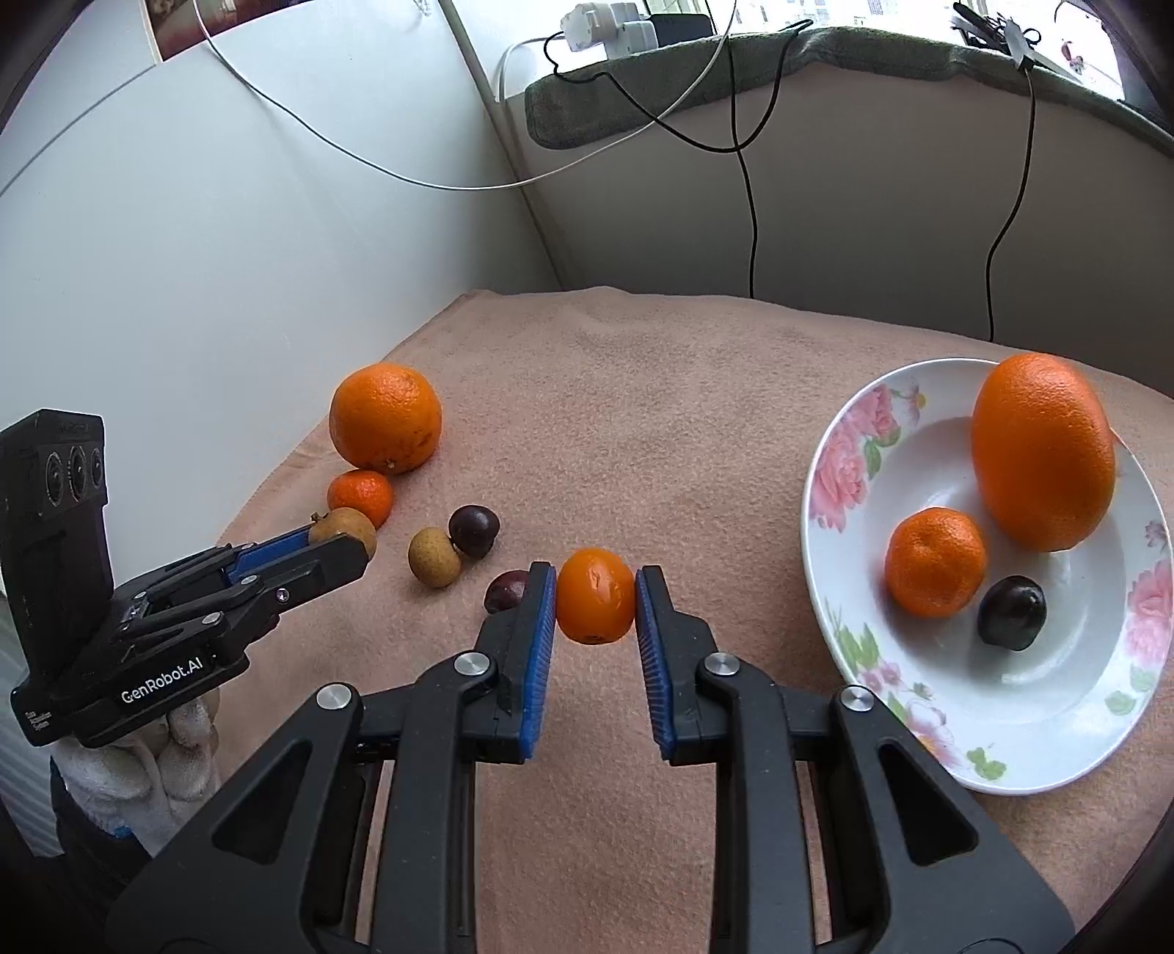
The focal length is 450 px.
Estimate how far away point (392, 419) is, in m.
0.239
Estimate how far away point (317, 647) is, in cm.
19.6
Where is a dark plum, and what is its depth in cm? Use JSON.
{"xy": [474, 530], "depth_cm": 20.3}
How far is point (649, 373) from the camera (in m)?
0.259
